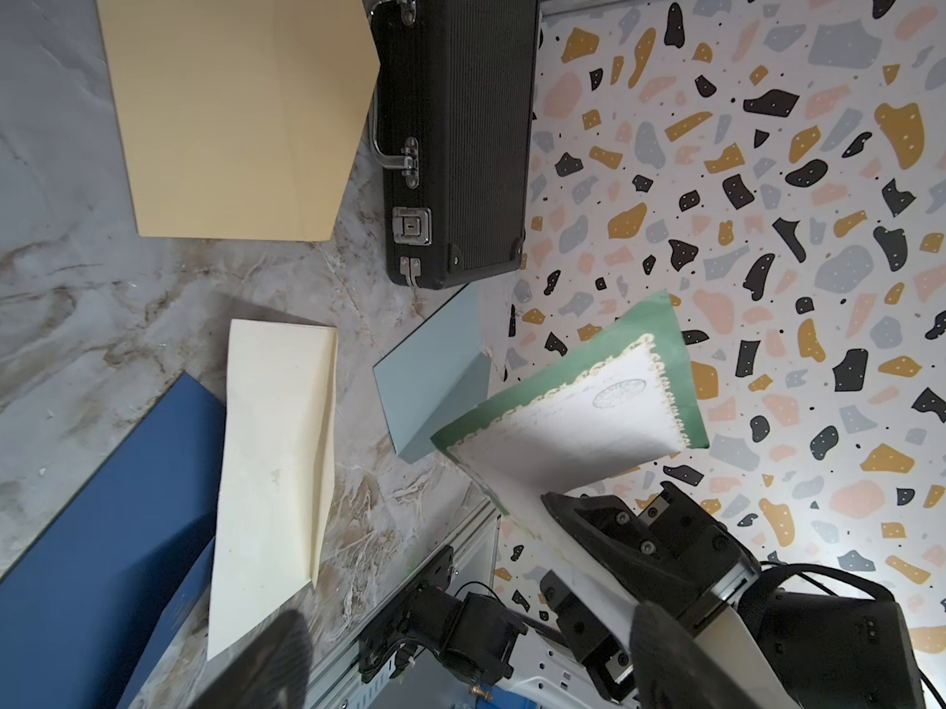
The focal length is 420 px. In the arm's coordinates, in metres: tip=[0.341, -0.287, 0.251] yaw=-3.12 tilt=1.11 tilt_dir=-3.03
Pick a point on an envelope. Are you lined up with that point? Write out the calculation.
Envelope: pixel (277, 456)
Where the gripper would land if lowered vertically: (16, 418)
Error right in the picture ≈ 0.115 m
Error up in the picture ≈ -0.078 m
Picture right, in the arm's axes = (cos(yaw), sin(yaw)) = (cos(-3.12), sin(-3.12)) = (-1.000, -0.022)
Picture up, in the arm's axes = (-sin(yaw), cos(yaw)) = (0.022, -1.000)
Move = error right * picture right + error up * picture up = 0.115 * (-1.000, -0.022) + (-0.078) * (0.022, -1.000) = (-0.117, 0.075) m
Target = tip + move = (0.341, -0.287) + (-0.117, 0.075) = (0.224, -0.212) m
Length of the move = sqrt((-0.117)^2 + 0.075^2) = 0.139 m
Lined up (within 0.02 m)? 0.139 >= 0.02, so no
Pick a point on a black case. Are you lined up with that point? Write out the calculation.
Black case: pixel (456, 63)
Where the gripper would land if lowered vertically: (16, 418)
Error right in the picture ≈ 0.285 m
Error up in the picture ≈ 0.179 m
Picture right, in the arm's axes = (cos(yaw), sin(yaw)) = (cos(-3.12), sin(-3.12)) = (-1.000, -0.022)
Picture up, in the arm's axes = (-sin(yaw), cos(yaw)) = (0.022, -1.000)
Move = error right * picture right + error up * picture up = 0.285 * (-1.000, -0.022) + 0.179 * (0.022, -1.000) = (-0.281, -0.185) m
Target = tip + move = (0.341, -0.287) + (-0.281, -0.185) = (0.060, -0.472) m
Length of the move = sqrt((-0.281)^2 + (-0.185)^2) = 0.336 m
Lined up (within 0.02 m)? 0.336 >= 0.02, so no
